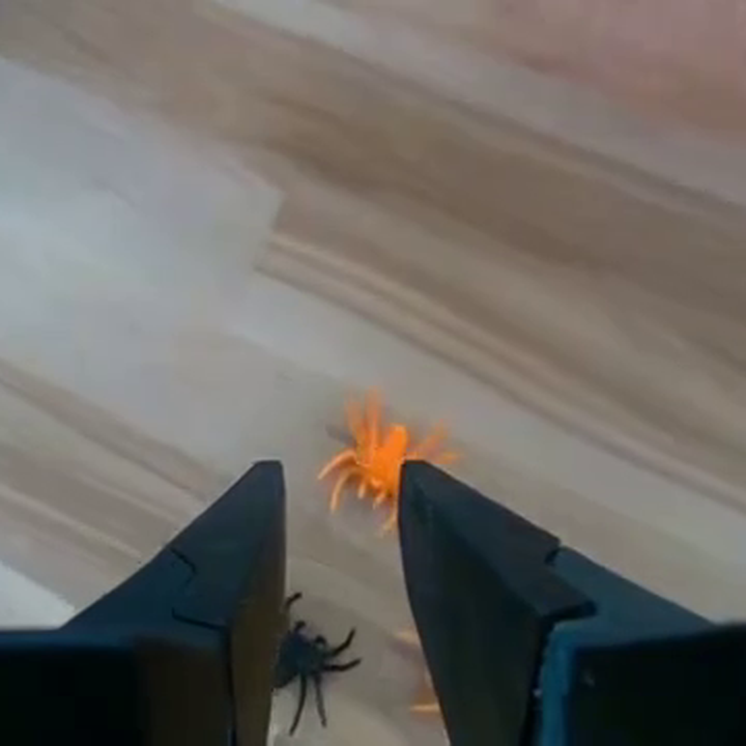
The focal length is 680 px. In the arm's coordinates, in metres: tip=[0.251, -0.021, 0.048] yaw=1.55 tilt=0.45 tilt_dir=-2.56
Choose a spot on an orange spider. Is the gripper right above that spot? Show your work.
Orange spider: pixel (376, 454)
Going straight down, the gripper lands at: (395, 452)
Offset right in the image ≈ -0.005 m
Offset up in the image ≈ -0.001 m
Image right, in the arm's axes = (cos(yaw), sin(yaw)) = (cos(1.55), sin(1.55)) = (0.021, 1.000)
Image up, in the arm's axes = (-sin(yaw), cos(yaw)) = (-1.000, 0.021)
Move = offset right × image right + offset up × image up = -0.005 × (0.021, 1.000) + (-0.001) × (-1.000, 0.021) = (0.001, -0.005) m
Goal = tip + move = (0.251, -0.021) + (0.001, -0.005) = (0.252, -0.026) m
Length of the move = √(0.001² + (-0.005)²) = 0.005 m
Lined up (within 0.02 m)? 0.005 < 0.02, so yes
